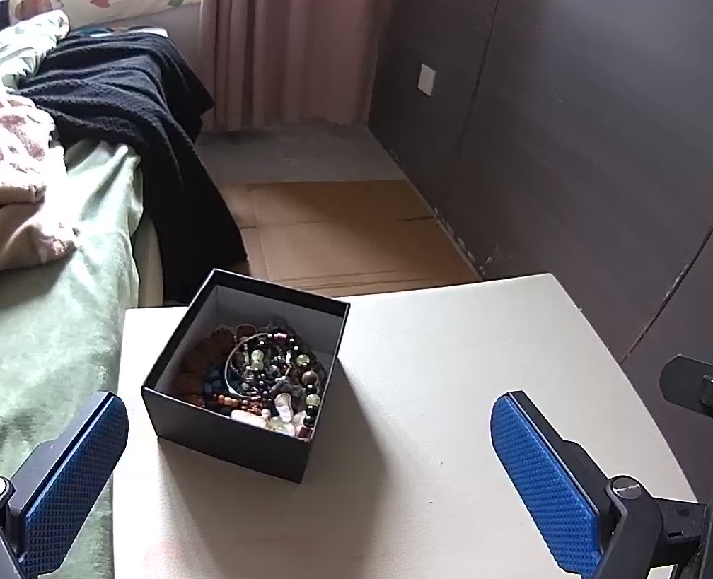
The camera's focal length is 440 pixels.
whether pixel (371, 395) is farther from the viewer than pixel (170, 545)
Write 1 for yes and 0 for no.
1
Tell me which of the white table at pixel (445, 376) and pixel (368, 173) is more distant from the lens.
Pixel (368, 173)
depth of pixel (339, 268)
Approximately 44 inches
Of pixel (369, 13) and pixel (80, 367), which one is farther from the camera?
Pixel (369, 13)
